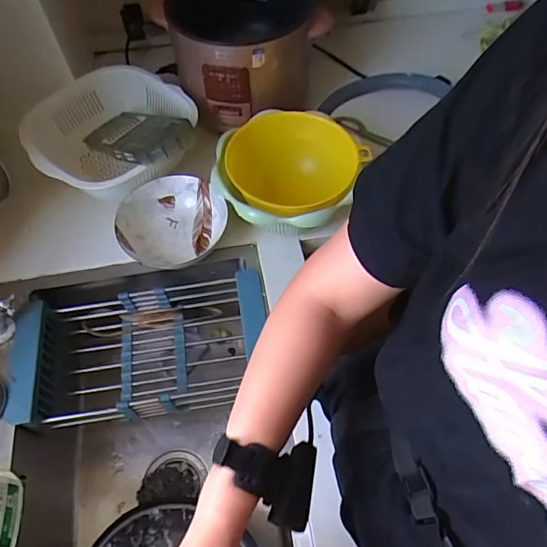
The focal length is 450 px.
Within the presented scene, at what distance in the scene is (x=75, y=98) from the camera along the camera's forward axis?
809 mm

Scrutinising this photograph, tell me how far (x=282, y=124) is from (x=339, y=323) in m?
0.48

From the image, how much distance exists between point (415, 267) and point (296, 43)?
24.56 inches

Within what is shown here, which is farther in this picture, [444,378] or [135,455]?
[135,455]

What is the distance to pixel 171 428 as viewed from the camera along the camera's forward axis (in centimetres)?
80.0

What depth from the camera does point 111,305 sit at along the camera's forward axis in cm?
75.6

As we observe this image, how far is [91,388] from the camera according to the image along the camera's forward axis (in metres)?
0.71

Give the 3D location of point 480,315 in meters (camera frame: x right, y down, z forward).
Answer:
(0.115, 0.023, 0.254)

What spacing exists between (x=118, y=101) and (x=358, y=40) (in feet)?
2.04

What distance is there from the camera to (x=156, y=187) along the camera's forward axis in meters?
0.77

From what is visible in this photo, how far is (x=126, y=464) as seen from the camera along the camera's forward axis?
759 mm

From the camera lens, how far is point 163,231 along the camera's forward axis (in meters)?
0.77

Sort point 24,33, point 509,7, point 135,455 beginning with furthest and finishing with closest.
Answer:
point 509,7 > point 135,455 > point 24,33

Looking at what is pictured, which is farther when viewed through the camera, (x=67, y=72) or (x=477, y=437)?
(x=67, y=72)

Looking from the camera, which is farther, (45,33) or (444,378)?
(45,33)

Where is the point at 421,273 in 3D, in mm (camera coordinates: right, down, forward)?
(100, 1, 309)

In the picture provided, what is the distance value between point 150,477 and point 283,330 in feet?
1.66

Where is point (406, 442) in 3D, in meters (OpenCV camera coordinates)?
(0.105, 0.133, 0.354)

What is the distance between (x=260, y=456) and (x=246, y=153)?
21.68 inches

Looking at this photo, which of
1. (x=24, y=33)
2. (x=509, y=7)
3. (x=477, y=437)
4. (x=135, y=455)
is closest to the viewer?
(x=477, y=437)

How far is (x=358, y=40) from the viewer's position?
1.12m

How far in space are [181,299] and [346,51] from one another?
745mm

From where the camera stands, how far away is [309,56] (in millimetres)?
852
